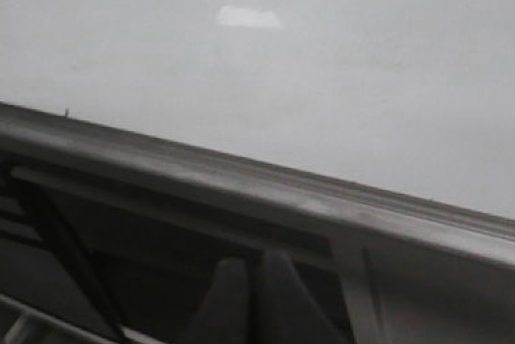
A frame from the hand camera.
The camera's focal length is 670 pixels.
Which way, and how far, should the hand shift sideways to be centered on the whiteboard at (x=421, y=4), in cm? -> Close to 7 cm right.
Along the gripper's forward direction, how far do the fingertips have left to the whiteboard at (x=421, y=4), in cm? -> Roughly 17 cm ahead of the tips.
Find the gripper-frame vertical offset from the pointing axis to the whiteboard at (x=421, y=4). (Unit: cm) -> 2 cm up in the wrist view.
